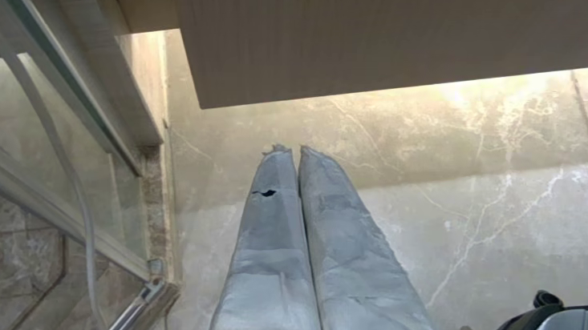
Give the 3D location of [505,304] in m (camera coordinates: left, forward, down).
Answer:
(-0.229, 0.576, 0.153)

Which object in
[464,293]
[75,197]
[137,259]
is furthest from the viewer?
[464,293]

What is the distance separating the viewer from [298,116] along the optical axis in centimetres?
64.3

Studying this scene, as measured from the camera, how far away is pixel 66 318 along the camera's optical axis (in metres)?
0.501

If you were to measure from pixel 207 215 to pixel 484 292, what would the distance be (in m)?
0.318

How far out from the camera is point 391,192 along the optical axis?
61.7 centimetres

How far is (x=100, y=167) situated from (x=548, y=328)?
354 millimetres

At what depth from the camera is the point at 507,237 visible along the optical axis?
1.983ft

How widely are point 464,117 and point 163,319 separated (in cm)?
43.0

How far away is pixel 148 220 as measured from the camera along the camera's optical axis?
538mm

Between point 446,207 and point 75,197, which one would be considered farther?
point 446,207

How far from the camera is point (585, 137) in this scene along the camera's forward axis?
65.5cm

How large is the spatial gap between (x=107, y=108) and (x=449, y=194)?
0.395m

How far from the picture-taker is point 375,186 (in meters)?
0.620

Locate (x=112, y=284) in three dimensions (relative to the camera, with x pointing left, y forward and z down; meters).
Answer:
(0.184, 0.504, 0.121)

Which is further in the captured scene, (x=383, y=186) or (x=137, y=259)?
(x=383, y=186)

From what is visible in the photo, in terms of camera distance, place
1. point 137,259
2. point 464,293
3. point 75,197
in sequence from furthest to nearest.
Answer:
point 464,293 > point 137,259 > point 75,197

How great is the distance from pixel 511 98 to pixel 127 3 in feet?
1.571

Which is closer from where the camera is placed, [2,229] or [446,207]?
[2,229]

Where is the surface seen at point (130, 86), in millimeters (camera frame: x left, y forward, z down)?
(145, 449, -70)

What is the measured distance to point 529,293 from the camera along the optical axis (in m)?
0.583

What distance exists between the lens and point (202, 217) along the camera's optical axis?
581mm

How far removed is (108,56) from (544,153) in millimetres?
511
